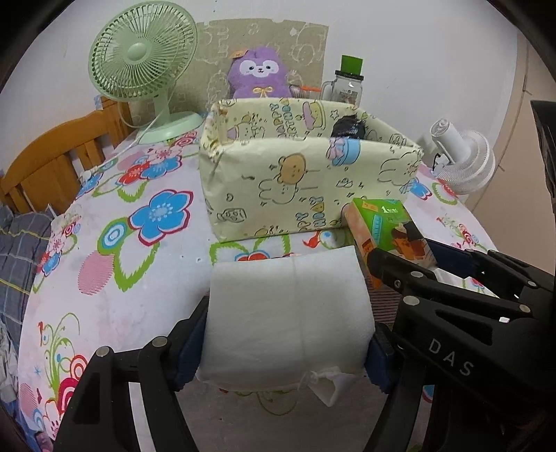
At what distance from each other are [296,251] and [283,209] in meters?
0.043

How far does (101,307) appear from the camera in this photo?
0.455 ft

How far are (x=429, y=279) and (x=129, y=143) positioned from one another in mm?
573

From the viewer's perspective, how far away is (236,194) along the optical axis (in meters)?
0.145

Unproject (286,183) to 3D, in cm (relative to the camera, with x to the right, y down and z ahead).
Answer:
(0.5, -4.2, 14.8)

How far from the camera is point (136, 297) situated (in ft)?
0.497

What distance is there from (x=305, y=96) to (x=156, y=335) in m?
0.555

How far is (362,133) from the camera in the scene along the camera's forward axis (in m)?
0.218

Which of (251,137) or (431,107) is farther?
(431,107)

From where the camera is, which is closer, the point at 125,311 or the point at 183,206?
the point at 125,311

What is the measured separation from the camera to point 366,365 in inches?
2.97

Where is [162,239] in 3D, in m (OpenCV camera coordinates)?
(-0.121, -0.004, 0.194)

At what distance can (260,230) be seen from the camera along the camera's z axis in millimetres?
187

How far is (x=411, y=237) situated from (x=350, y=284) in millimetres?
85

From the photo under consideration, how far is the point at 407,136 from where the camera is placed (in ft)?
2.084

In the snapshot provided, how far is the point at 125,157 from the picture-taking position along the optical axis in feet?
1.061

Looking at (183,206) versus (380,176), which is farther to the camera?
(183,206)
